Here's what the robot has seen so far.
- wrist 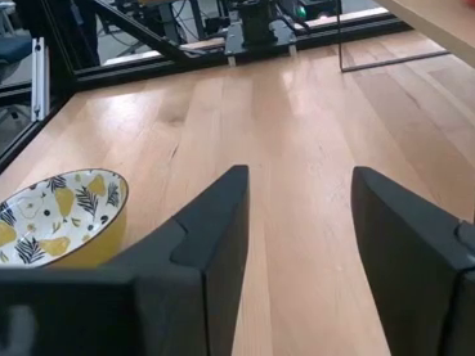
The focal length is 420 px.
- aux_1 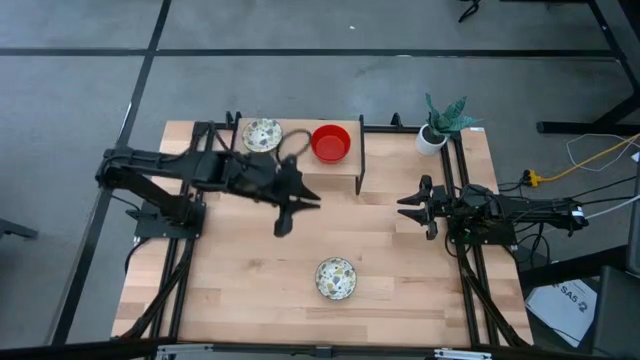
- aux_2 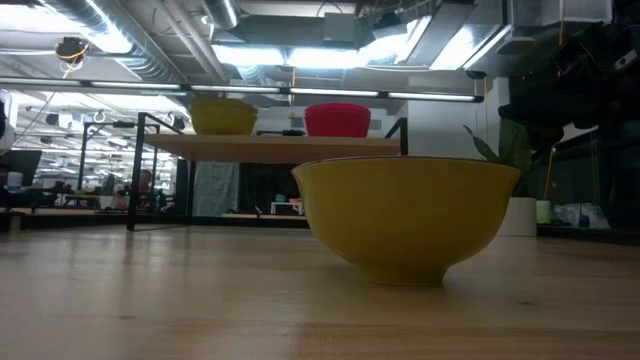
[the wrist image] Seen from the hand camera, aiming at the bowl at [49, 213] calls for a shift down.
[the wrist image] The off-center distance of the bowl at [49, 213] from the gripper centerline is 197 millimeters to the left.
